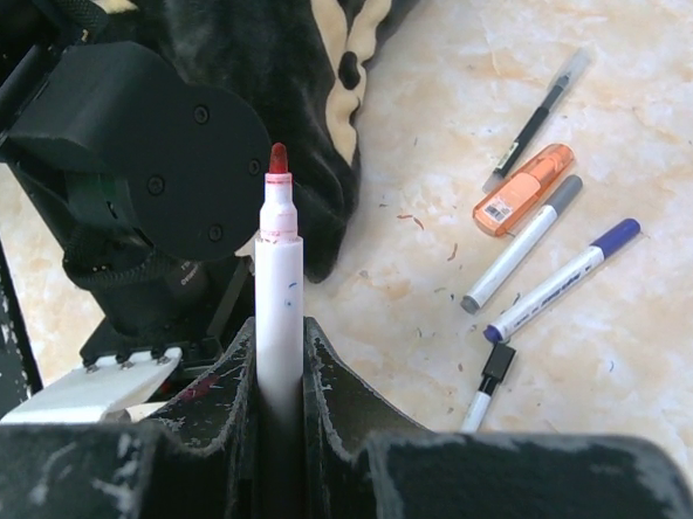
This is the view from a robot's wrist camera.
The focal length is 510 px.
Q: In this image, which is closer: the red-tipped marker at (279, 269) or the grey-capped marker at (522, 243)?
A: The red-tipped marker is nearer the lens.
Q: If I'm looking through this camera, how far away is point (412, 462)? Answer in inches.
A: The camera is 1.3 inches from point (412, 462).
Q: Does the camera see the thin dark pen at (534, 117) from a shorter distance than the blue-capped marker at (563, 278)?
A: No.
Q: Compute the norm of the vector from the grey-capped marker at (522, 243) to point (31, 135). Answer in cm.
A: The distance is about 30.2 centimeters.
